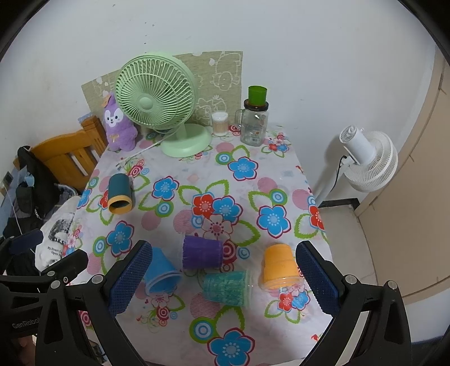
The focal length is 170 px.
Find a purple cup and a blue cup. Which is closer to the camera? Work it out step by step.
Purple cup: at (201, 252), depth ≈ 28.5 cm
Blue cup: at (161, 271), depth ≈ 25.8 cm
Compare the depths: 25.8 < 28.5
Closer to the camera: blue cup
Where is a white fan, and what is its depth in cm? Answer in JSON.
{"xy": [365, 157], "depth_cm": 49.9}
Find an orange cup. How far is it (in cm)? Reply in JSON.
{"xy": [279, 267], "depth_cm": 26.3}
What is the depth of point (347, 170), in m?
0.604
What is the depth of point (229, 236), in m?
0.363
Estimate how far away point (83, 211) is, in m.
0.404
